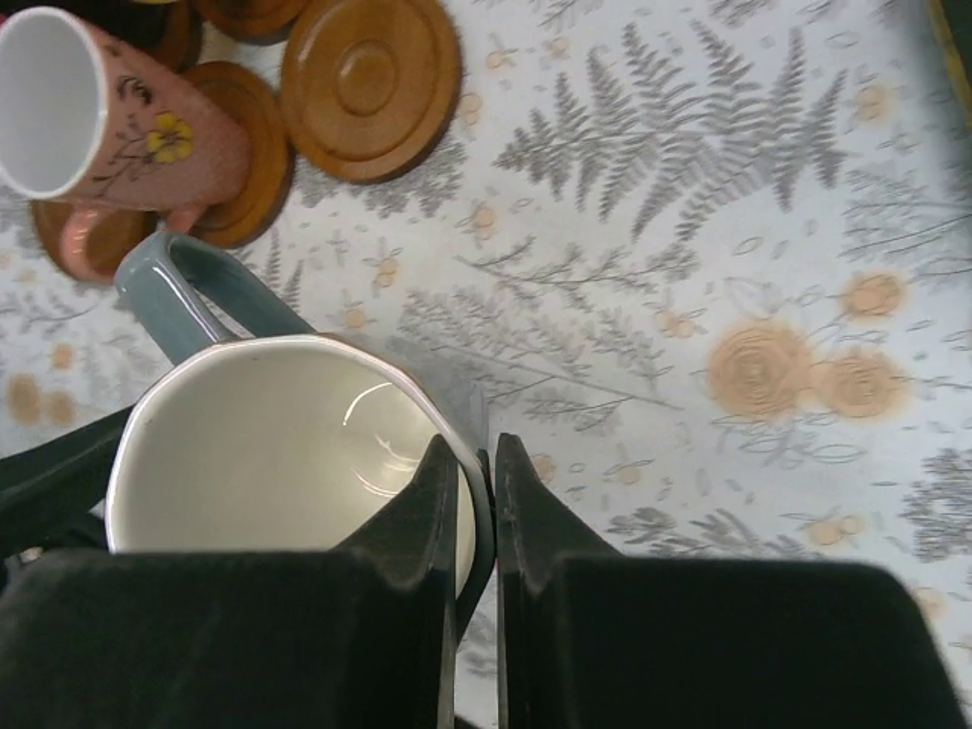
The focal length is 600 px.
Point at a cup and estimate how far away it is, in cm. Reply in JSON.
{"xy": [107, 132], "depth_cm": 25.0}
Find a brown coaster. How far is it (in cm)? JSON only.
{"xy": [372, 67], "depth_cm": 31.9}
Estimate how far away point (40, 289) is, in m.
0.430
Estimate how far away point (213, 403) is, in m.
0.136
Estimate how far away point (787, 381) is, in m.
0.266
